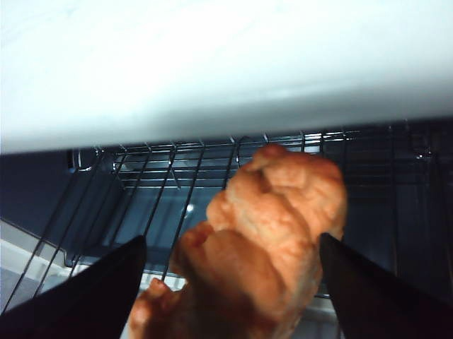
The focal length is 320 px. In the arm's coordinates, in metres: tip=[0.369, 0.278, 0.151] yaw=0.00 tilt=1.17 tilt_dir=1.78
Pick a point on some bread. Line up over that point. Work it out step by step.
Bread: at (276, 226)
Where the gripper would land: (234, 245)
Gap right in the picture ≈ 0.020 m
Gap up in the picture ≈ -0.001 m
Picture right, in the arm's axes = (cos(yaw), sin(yaw)) = (cos(0.00), sin(0.00)) = (1.000, 0.000)
Picture up, in the arm's axes = (-sin(yaw), cos(yaw)) = (0.000, 1.000)
Move = gap right × picture right + gap up × picture up = 0.020 × (1.000, 0.000) + (-0.001) × (0.000, 1.000) = (0.020, -0.001) m
Target = tip + move = (0.369, 0.278) + (0.020, -0.001) = (0.389, 0.277) m
Length of the move = √(0.020² + (-0.001)²) = 0.02002 m
Lined up to begin with (within 0.02 m)? 0.02002 ≥ 0.02, so no
